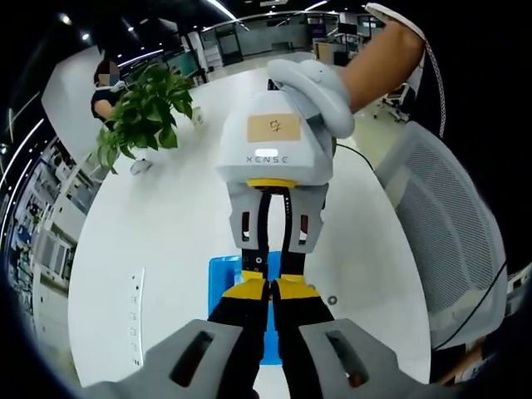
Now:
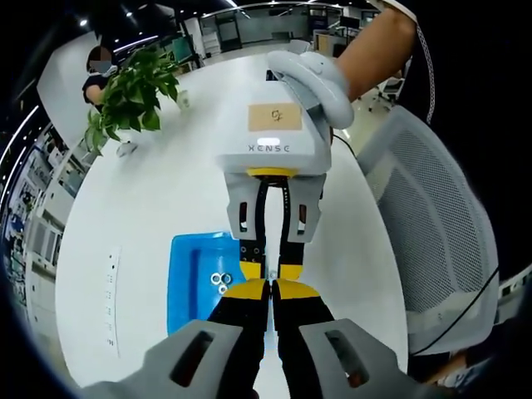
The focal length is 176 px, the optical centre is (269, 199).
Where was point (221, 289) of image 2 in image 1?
hidden
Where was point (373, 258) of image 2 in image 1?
[396, 265]
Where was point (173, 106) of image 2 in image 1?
[188, 123]
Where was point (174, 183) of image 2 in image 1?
[198, 203]
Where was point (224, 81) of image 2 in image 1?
[234, 97]
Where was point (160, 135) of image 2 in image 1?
[176, 153]
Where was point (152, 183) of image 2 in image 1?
[173, 202]
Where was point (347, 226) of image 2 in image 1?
[371, 239]
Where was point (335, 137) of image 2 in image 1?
[350, 151]
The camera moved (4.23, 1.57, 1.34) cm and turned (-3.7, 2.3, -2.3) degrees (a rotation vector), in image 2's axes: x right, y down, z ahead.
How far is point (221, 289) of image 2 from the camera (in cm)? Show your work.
Match in image 1: hidden, so can't triangulate
Estimated depth ≈ 24.0 cm
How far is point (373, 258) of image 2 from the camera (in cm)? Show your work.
Match in image 1: (396, 265)
Lens distortion: too large to triangulate
Estimated depth ≈ 23.9 cm
